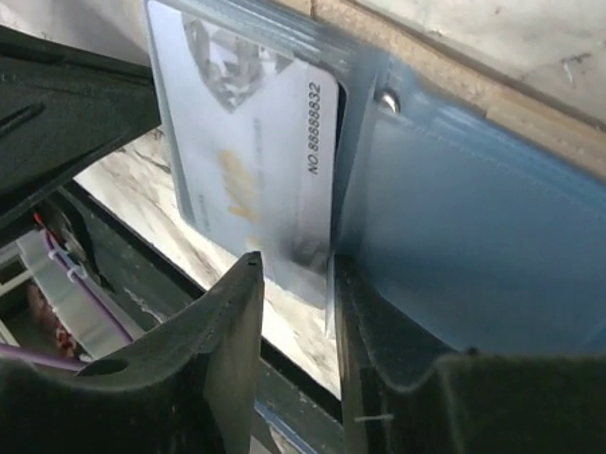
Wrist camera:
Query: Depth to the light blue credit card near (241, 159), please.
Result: Around 13.8 cm.
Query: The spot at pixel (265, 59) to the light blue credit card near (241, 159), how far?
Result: 3.5 cm or so.
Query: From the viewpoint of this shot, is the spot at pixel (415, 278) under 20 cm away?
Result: Yes
